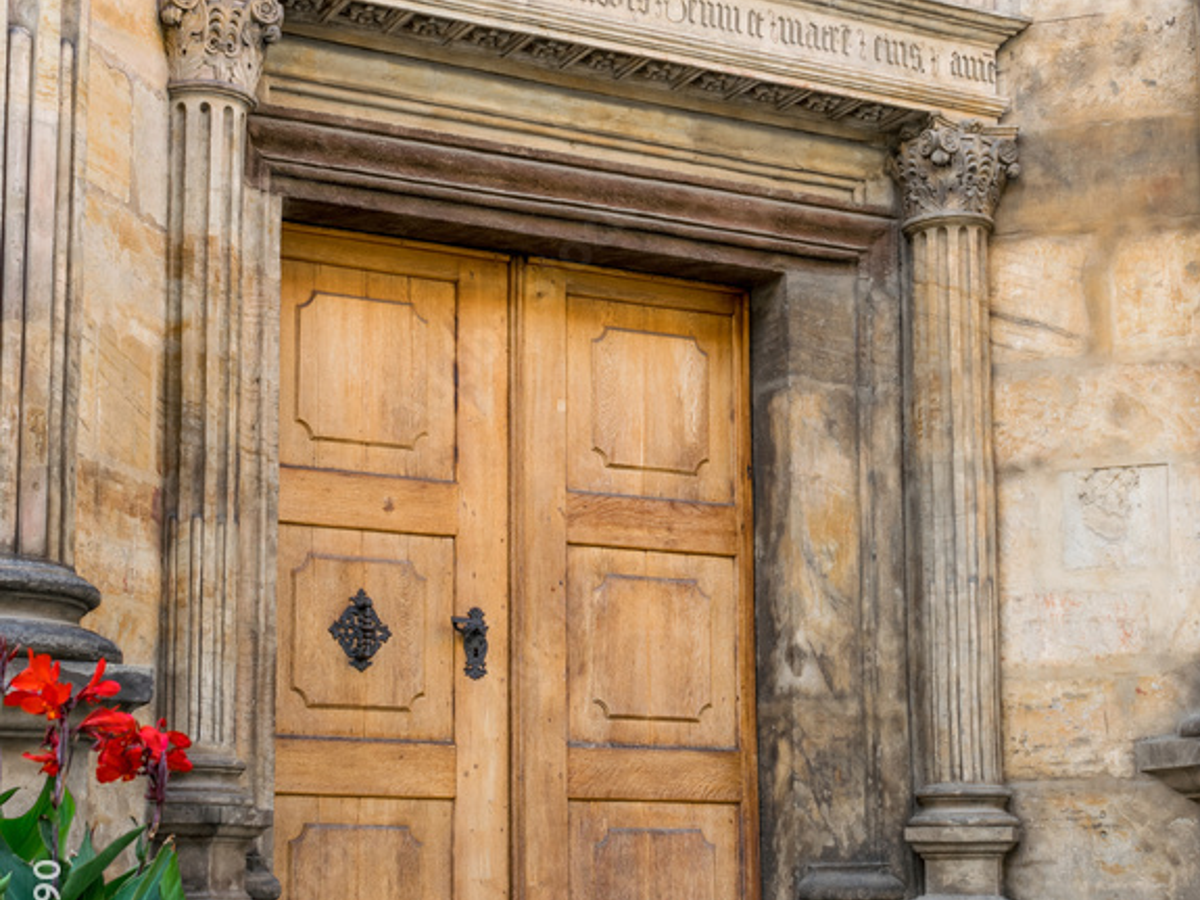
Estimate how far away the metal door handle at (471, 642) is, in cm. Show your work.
Opposite edges: (467, 610), (484, 677)
Actual size ≈ 21.7 cm
Size in the image = √((484 − 467)² + (677 − 610)²) = 69 px
Focal length ≈ 2380 px
Depth = focal length × actual size / size in the image = 2380 × 21.7 / 69 = 748.5 cm
